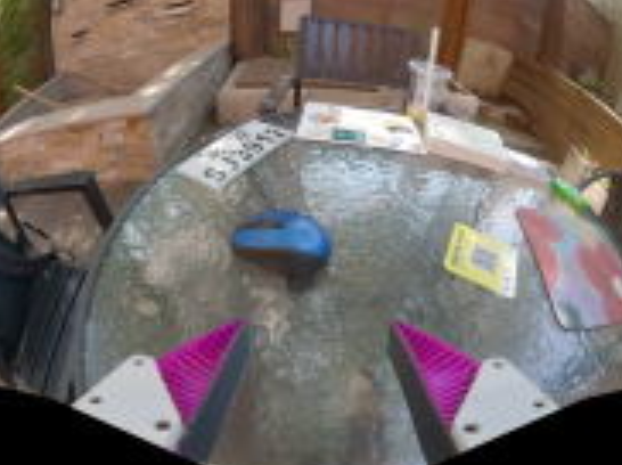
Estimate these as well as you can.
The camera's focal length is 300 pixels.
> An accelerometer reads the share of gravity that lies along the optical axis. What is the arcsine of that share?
approx. 45°
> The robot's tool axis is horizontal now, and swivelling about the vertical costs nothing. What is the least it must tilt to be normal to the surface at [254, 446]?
approx. 90°
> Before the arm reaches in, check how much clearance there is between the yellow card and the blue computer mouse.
approx. 0.123 m
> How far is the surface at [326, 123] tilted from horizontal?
approx. 1°
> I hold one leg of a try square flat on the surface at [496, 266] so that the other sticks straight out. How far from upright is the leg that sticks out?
approx. 1°
